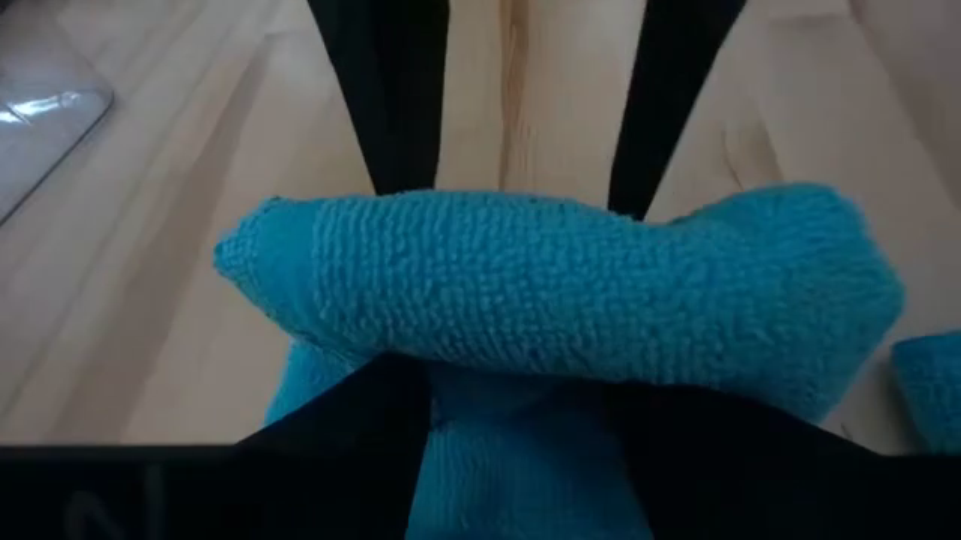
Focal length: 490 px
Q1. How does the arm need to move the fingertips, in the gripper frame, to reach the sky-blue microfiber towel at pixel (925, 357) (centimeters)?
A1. 8.5 centimeters to the right; 0.3 centimeters up; 0.5 centimeters back

